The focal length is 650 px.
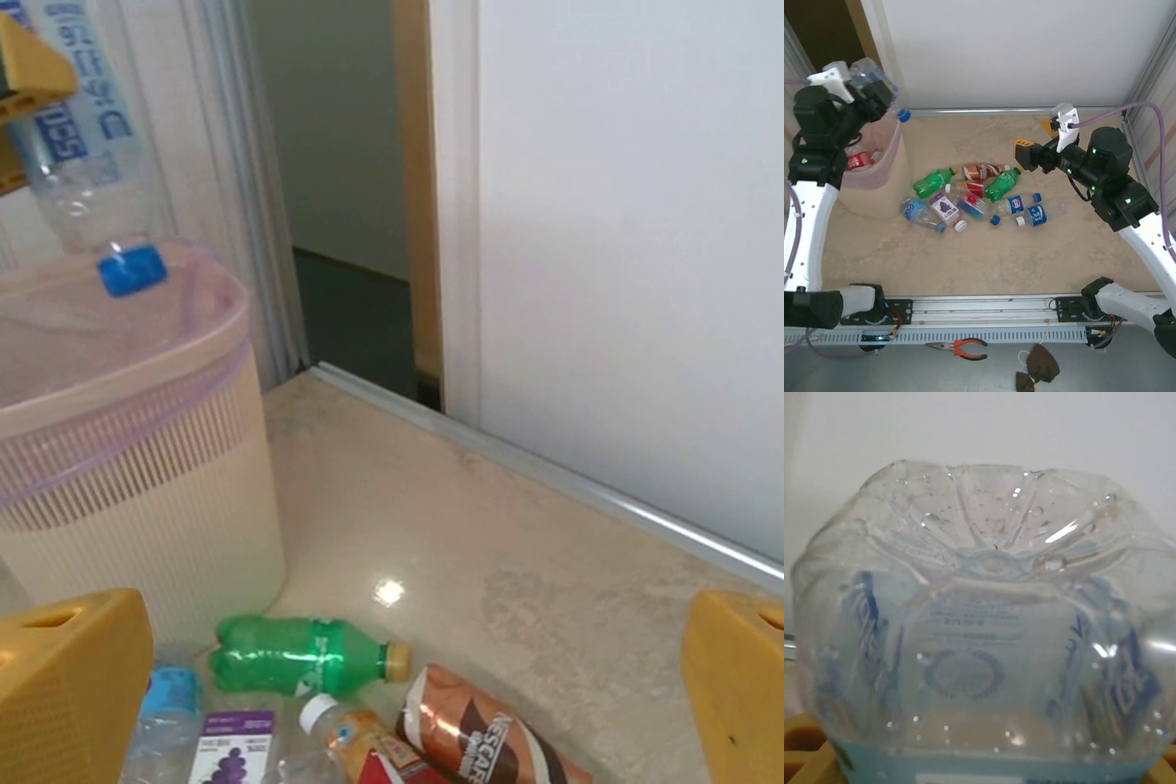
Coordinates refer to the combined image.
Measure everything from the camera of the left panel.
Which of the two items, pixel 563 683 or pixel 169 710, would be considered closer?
pixel 169 710

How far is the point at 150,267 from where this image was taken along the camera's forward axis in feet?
1.147

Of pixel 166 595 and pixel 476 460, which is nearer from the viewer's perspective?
pixel 166 595

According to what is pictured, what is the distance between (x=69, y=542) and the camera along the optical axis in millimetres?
462

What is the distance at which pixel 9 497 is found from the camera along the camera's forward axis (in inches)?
16.64

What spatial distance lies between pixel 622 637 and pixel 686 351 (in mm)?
288

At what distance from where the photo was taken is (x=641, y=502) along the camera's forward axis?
698mm

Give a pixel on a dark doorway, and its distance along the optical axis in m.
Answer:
(341, 147), 2.937 m

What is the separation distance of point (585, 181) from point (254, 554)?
48.3 centimetres

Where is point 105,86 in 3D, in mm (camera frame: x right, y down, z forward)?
(-144, -154, 325)

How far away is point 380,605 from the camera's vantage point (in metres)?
0.610

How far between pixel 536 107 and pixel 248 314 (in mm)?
378

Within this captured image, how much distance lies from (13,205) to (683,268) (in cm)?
68.5

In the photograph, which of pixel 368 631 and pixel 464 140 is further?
pixel 464 140

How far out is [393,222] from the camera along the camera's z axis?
293.0cm

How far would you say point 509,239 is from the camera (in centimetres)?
74.2

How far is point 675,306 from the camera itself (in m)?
0.632

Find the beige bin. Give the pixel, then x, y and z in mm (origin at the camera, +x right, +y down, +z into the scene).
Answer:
[107, 474], at (-195, 56, 444)

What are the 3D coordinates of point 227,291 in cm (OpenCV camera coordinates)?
(-13.7, -8.4, 54.3)
